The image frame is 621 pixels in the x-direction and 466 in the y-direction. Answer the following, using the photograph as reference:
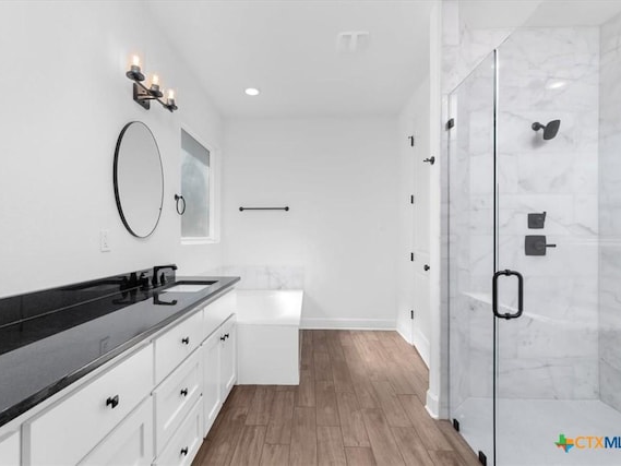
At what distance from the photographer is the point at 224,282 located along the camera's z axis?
2279 millimetres

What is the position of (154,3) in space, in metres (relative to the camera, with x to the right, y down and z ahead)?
(-1.02, -1.50, 2.04)

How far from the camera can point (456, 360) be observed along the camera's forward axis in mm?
2062

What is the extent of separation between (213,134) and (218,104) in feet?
1.15

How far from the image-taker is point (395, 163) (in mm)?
4018

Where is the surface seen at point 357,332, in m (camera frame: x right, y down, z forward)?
(0.57, 1.22, 3.91)

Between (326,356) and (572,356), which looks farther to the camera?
(326,356)

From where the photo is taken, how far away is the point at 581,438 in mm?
1437

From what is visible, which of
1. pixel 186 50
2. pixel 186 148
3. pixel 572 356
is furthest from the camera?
pixel 186 148

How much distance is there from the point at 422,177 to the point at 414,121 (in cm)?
72

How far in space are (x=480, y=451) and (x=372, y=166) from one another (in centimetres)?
305

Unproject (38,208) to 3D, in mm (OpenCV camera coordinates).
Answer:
(-1105, -98, 1246)

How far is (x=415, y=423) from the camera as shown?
6.69ft

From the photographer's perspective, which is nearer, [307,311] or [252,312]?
[252,312]

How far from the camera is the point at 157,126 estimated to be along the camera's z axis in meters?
2.24

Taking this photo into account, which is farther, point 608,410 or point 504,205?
point 504,205

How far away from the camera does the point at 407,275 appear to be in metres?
3.61

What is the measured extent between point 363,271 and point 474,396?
2180 mm

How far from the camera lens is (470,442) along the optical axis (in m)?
1.84

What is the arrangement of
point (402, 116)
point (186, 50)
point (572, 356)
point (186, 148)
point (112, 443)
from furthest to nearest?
point (402, 116) > point (186, 148) > point (186, 50) > point (572, 356) > point (112, 443)

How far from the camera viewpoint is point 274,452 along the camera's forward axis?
173 centimetres

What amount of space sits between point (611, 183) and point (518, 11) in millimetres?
1416

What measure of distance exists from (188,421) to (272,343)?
3.49 ft
